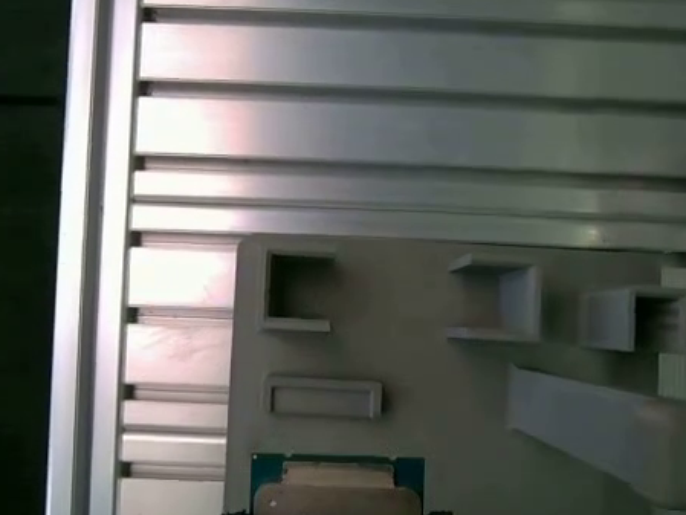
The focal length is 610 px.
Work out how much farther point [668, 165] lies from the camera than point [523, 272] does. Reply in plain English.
That's about 50 mm.
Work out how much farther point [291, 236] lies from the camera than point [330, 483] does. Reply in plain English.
That's about 166 mm.
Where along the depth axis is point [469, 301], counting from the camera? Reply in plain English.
Approximately 313 mm.
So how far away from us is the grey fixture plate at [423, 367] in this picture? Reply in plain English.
About 308 mm from the camera.
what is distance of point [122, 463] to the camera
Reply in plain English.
Estimated at 300 mm.
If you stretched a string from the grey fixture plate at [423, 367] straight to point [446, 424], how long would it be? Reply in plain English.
Looks like 31 mm.
